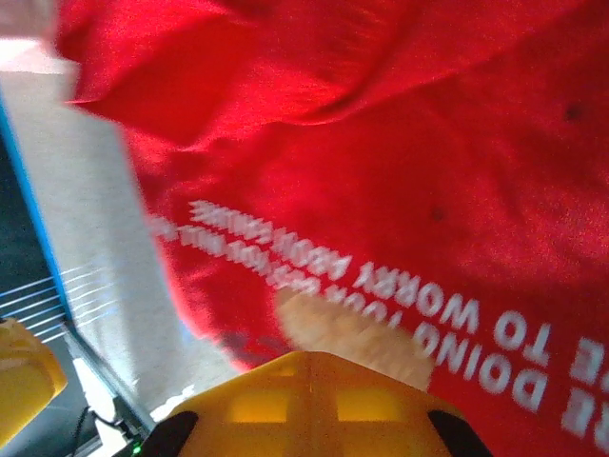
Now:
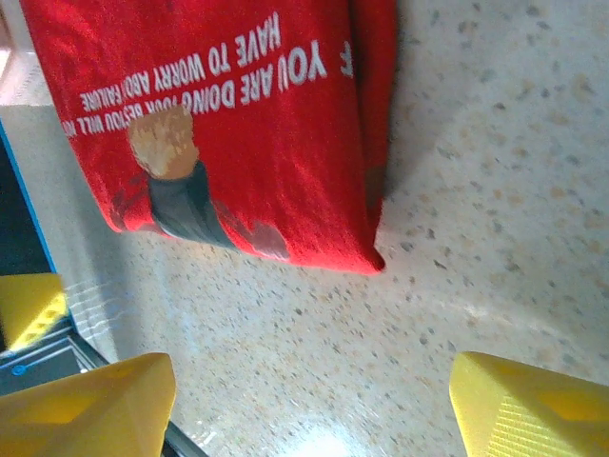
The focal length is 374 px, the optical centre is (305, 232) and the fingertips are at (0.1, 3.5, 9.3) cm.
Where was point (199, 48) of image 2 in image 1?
[483, 298]
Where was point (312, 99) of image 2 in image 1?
out of view
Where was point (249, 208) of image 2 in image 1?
out of view
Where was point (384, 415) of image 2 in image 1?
out of view
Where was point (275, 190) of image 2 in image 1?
out of view
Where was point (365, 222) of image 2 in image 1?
out of view
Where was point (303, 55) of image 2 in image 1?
out of view
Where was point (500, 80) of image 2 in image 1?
out of view
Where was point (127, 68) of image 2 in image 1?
[310, 232]
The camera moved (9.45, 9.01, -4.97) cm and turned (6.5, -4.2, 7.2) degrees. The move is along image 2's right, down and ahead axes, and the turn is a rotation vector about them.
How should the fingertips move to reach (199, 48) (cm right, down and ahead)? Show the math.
Same point in image 1: (483, 298)
Lens distortion: small
Corrected for the turn = (483, 298) rotated by (-6.5, 4.2, -7.2) degrees = (533, 320)
Disparity in x = 533 − 199 = 334 px
Pixels from centre = 533 − 305 = 228 px
Depth = (focal length × move right − pixels from centre × move ahead) ÷ disparity = (374 × 9.45 − 228 × (-4.97)) ÷ 334 = (3534.3 − (-1133.16)) ÷ 334 = 4667.46 ÷ 334 = 14.0 cm
Right of the camera = (x − centre x) × depth ÷ focal length = (199 − 305) × 14.0 ÷ 374 = -4.0 cm
Down from the camera = (y − centre y) × depth ÷ focal length = (48 − 232) × 14.0 ÷ 374 = -6.9 cm
Offset = (right, down, depth) − fingertips = (-4.0, -6.9, 14.0) − (0.1, 3.5, 9.3) = (-4.1, -10.4, 4.7) cm
Would closing now pinch that exact spot? no
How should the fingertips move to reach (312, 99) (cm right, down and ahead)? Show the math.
Same point in image 1: out of view, so can't triangulate
Depth by eye ≈ 10.0 cm
Right of the camera = (x − centre x) × depth ÷ focal length = (312 − 305) × 10.0 ÷ 374 = 0.2 cm
Down from the camera = (y − centre y) × depth ÷ focal length = (99 − 232) × 10.0 ÷ 374 = -3.6 cm
Offset = (right, down, depth) − fingertips = (0.2, -3.6, 10.0) − (0.1, 3.5, 9.3) = (0.1, -7.1, 0.7) cm
Would closing now pinch that exact spot? no
